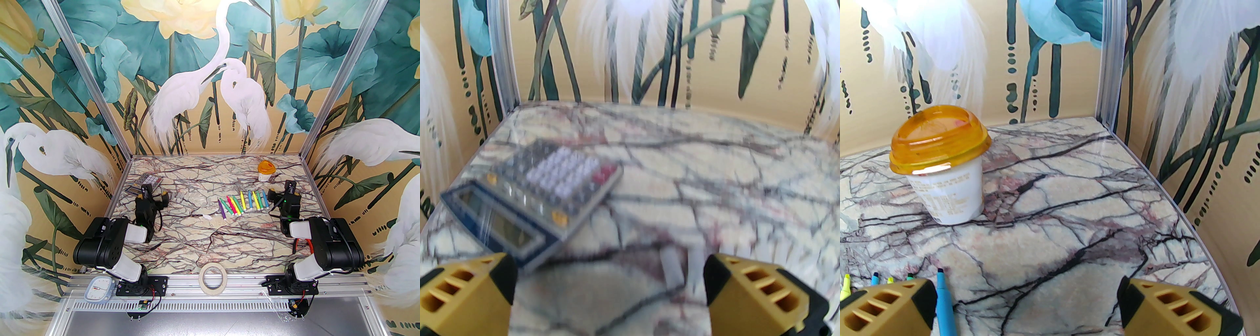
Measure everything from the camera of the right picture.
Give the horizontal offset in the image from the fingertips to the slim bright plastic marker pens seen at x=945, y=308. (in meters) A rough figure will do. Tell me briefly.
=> It's 0.07 metres left.
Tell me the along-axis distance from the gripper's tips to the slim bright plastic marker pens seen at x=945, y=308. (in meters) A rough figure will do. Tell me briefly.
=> 0.02 metres in the pointing direction.
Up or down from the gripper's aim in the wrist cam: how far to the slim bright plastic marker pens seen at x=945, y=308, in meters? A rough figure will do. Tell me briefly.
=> Roughly 0.09 metres down.
